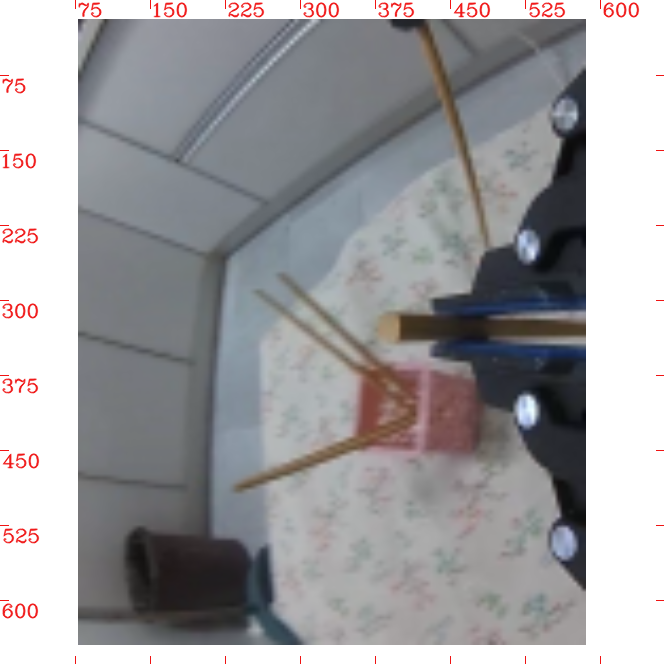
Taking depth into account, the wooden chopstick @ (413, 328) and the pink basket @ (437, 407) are 253mm apart.
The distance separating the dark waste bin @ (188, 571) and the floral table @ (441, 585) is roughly 767mm.
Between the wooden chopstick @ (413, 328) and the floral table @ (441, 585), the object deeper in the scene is the floral table.
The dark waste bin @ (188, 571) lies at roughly 875mm from the camera.
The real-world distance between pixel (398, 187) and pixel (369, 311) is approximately 539mm.
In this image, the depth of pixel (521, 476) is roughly 341mm.
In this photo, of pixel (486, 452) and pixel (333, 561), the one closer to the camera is pixel (486, 452).
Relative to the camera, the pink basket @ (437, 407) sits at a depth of 344mm.
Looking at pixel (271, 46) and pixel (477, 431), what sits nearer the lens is pixel (477, 431).
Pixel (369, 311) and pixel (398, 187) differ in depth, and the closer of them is pixel (369, 311).
